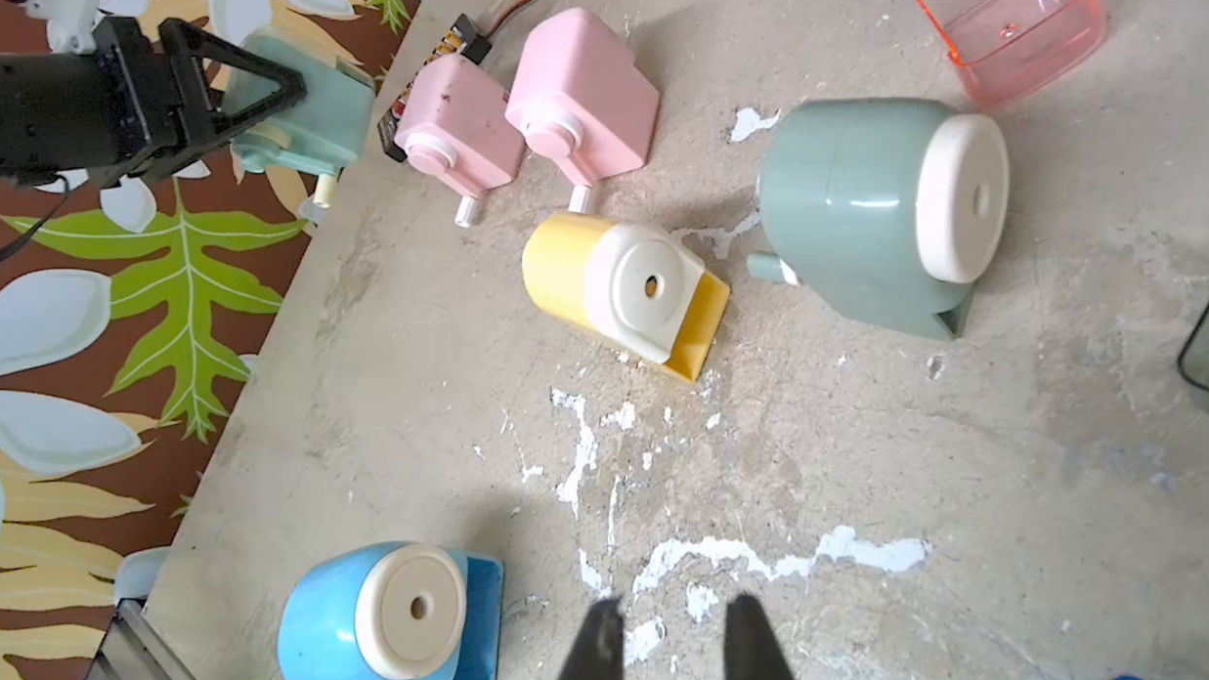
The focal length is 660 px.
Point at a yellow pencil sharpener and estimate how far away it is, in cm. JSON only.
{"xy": [615, 278], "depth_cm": 25.7}
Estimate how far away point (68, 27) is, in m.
0.371
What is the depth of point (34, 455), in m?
0.584
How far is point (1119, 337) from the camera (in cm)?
21.6
